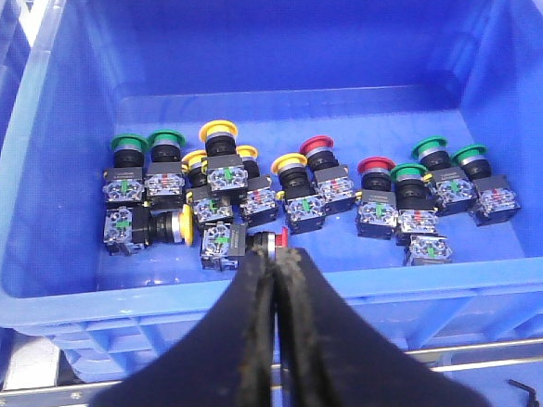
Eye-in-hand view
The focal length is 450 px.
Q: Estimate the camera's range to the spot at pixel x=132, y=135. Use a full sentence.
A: The camera sees the spot at pixel x=132, y=135 at a depth of 449 mm.
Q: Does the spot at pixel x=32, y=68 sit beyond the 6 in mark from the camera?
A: Yes.
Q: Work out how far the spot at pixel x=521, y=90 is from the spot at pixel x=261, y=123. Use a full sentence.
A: The distance separating the spot at pixel x=521, y=90 and the spot at pixel x=261, y=123 is roughly 262 mm.
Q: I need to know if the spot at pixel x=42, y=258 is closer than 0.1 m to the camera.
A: No.
